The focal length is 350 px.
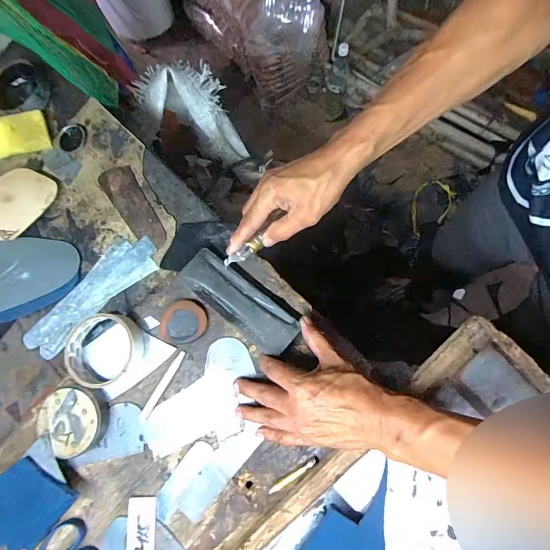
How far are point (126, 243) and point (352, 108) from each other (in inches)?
48.84

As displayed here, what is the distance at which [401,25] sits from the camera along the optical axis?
125.8 cm

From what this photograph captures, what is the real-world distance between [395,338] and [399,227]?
1.342 ft

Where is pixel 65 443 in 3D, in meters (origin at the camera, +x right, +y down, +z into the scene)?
(-0.232, 0.187, 0.387)

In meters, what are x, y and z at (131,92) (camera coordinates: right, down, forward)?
(-0.256, -0.324, 0.622)

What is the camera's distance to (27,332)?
0.46 m

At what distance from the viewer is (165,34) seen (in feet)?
4.97

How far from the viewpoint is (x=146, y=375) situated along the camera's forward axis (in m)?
0.41

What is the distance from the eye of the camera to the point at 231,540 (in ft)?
1.22

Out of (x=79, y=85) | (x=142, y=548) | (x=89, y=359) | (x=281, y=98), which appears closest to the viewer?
(x=142, y=548)

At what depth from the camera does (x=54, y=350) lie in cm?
44.9

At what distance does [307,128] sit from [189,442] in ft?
4.38

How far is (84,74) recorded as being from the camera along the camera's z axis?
0.49m

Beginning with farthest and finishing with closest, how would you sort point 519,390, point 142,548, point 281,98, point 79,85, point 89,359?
point 281,98 > point 79,85 > point 89,359 > point 142,548 > point 519,390

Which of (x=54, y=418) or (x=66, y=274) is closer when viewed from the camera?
(x=54, y=418)

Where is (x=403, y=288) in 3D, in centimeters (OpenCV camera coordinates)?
(44.6, 4.8, 121.2)

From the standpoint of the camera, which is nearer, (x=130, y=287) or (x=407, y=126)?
(x=407, y=126)

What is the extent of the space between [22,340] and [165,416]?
0.22 meters

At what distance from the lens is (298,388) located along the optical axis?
322 mm

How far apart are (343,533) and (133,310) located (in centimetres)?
32.8

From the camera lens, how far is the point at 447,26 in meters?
0.32

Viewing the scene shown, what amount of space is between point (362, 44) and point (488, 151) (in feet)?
2.08

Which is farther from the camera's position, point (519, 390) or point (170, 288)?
point (170, 288)
